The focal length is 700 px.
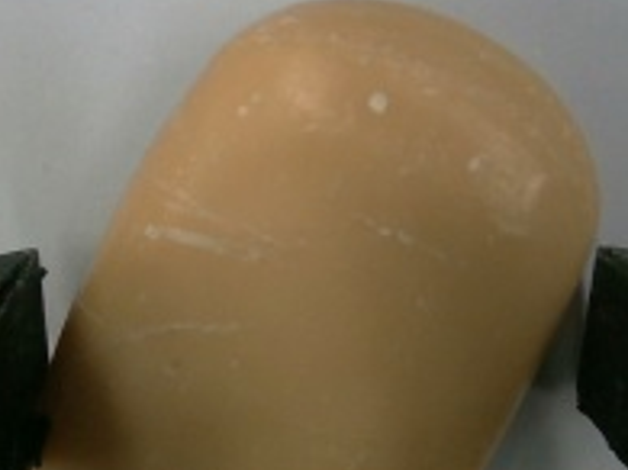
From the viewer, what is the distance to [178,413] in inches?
3.71

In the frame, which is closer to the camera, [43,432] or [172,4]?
[43,432]

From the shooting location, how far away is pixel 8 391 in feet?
0.256

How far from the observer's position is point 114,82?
10.9cm

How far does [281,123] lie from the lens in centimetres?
9.1

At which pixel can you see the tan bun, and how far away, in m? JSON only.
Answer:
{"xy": [310, 317], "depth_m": 0.093}

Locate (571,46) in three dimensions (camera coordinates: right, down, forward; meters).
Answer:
(0.039, -0.029, 0.110)

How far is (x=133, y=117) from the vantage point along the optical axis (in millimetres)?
110

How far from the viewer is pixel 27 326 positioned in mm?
84

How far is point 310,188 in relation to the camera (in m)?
0.091

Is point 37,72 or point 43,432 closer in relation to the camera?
point 43,432

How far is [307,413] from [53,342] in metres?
0.041

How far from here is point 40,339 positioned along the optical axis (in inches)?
3.43

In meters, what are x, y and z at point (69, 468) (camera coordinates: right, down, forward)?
(-0.031, 0.029, 0.086)

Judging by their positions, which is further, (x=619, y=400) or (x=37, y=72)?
(x=37, y=72)

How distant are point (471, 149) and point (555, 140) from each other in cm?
1.2

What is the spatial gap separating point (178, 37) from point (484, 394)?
0.070m
